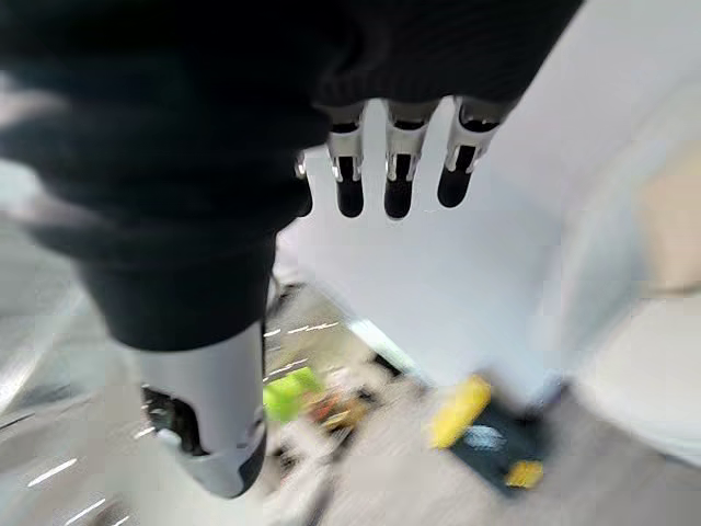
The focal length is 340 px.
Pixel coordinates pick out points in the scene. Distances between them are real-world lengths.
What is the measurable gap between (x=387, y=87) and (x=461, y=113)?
0.181 feet

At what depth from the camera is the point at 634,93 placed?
883 mm

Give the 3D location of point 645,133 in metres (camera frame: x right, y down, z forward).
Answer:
(0.772, -0.360, 0.842)

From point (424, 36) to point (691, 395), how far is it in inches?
32.84

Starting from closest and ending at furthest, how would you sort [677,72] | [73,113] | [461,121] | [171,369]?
[73,113]
[171,369]
[461,121]
[677,72]

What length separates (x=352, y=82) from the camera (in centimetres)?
7.0

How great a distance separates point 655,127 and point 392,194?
1.01 meters

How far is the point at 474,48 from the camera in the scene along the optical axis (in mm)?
65

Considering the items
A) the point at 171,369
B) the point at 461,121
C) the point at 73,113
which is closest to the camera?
the point at 73,113

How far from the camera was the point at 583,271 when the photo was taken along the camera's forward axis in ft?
3.10

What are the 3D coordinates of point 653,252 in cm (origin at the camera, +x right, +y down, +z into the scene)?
(73.8, -6.0, 79.0)

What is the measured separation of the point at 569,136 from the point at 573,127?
4.6 centimetres

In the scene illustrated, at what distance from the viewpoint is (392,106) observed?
0.14 meters

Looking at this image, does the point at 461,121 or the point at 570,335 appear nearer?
the point at 461,121

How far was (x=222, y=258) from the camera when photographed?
5.4 cm

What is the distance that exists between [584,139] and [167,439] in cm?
143.9

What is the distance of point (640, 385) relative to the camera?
0.71 m

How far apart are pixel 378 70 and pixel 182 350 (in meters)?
0.06

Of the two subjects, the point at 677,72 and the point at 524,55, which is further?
the point at 677,72

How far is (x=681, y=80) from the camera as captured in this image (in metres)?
0.78

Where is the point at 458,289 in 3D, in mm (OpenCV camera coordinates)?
(597, 53, 1645)

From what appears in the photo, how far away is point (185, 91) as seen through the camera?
41 mm

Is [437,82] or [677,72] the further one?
[677,72]
